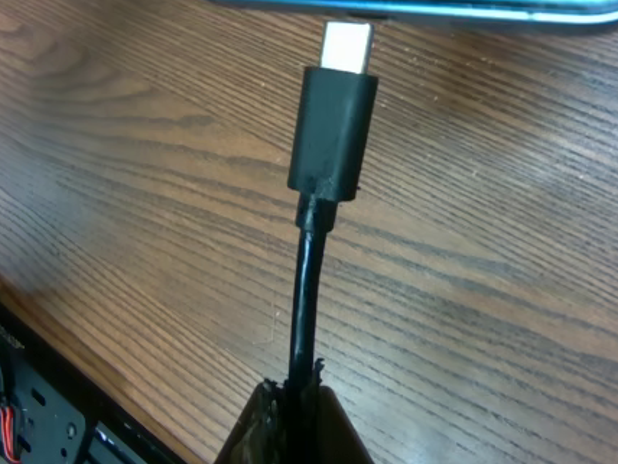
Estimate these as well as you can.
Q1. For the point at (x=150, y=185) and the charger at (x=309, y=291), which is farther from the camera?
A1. The point at (x=150, y=185) is more distant.

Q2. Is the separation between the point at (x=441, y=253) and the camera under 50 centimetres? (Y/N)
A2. Y

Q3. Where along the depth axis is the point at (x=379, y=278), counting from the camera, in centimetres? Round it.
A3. 24 centimetres, roughly.

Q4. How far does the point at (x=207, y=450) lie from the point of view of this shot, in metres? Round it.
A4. It's roughly 0.29 metres from the lens.

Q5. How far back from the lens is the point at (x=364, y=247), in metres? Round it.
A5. Estimated at 0.24 metres.

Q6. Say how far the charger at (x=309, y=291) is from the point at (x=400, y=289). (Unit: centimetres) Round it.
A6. I get 15 centimetres.

